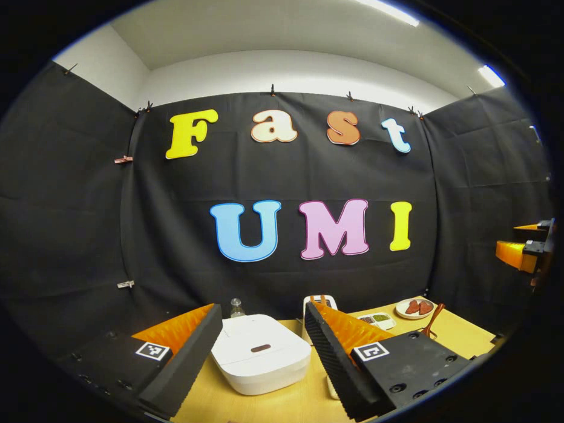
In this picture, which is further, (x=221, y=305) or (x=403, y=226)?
(x=403, y=226)

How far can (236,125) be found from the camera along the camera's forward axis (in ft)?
3.007

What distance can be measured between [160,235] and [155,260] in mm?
153

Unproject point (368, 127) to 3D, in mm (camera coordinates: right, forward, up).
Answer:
(531, 984, 572)

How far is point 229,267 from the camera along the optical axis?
0.829 m

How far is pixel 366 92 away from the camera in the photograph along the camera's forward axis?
41.73 inches

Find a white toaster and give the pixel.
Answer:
[317, 298]

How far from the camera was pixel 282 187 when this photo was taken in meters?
0.901

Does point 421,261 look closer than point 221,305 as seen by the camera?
No

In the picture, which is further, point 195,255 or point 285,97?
point 285,97

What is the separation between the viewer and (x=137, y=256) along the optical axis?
76.9cm

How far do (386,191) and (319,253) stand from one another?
21.12 inches

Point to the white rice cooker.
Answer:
(261, 354)

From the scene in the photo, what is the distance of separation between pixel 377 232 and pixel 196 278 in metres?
0.936

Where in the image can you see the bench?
(290, 407)

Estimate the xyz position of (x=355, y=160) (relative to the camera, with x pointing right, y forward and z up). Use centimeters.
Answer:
(39.7, 95.4, 30.8)

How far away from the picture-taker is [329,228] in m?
0.894

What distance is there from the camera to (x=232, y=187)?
877 mm

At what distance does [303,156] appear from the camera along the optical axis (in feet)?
3.058

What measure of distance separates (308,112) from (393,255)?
3.310 feet

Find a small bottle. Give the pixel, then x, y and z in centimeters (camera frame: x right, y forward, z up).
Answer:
[236,308], at (-16.5, 64.4, -42.3)
